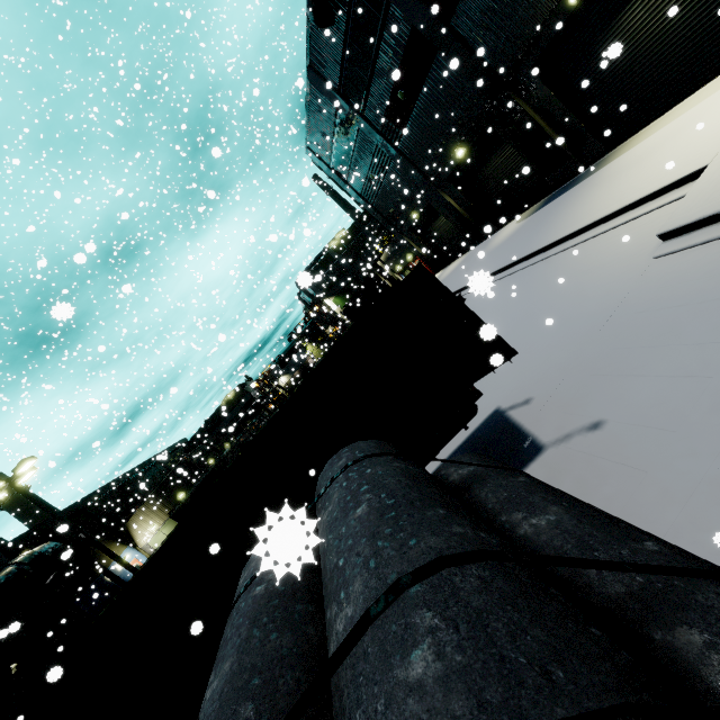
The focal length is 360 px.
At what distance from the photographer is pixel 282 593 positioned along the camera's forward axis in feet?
6.61

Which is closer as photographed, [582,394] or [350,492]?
[350,492]

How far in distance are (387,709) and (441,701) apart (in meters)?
0.15

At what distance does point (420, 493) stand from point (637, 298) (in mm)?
7030

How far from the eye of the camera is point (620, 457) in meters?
4.55

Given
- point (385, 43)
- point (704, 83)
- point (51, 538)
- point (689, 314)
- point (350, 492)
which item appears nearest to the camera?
point (350, 492)

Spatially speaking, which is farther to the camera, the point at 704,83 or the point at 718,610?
the point at 704,83

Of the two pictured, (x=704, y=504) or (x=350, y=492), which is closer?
(x=350, y=492)

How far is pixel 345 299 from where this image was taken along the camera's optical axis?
239 feet

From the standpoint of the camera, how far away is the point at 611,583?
133 centimetres

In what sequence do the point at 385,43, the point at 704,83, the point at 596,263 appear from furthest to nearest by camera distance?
the point at 385,43 → the point at 704,83 → the point at 596,263

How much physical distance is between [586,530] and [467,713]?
1.26m

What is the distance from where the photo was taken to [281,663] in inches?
60.6

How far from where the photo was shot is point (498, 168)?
60.7 ft

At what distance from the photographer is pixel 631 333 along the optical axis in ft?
19.7

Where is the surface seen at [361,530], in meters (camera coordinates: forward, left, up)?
(1.52, -0.01, -0.72)

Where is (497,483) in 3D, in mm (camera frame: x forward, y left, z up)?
(2314, -886, -792)

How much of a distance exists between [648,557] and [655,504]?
10.7 ft

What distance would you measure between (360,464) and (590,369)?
5618mm

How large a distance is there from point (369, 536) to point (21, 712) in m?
10.7

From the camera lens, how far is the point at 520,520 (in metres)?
1.89

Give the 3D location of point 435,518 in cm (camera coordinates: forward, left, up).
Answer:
(140, -30, -62)

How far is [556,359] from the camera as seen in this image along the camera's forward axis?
7.31 meters
